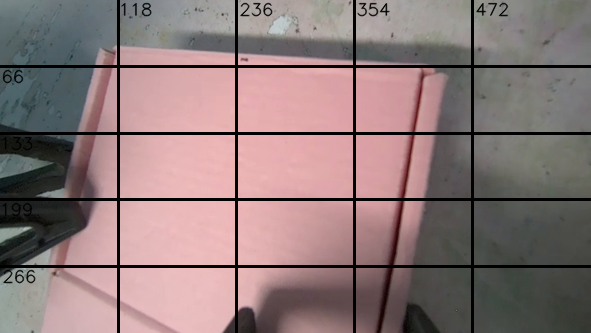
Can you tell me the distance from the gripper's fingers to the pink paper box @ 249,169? Roughly 0.052m.
